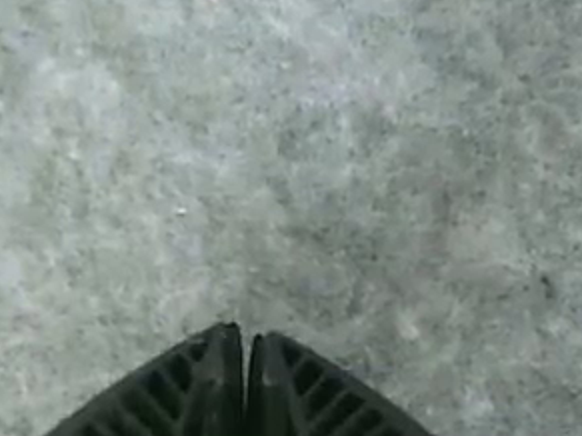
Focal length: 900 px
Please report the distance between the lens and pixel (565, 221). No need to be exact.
15 cm.
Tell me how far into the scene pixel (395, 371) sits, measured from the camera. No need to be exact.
14 cm.
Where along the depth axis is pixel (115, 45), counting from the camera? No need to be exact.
14 cm.
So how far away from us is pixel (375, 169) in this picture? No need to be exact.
14 cm.
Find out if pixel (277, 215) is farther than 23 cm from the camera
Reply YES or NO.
NO.
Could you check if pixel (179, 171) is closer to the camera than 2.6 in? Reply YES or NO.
NO.
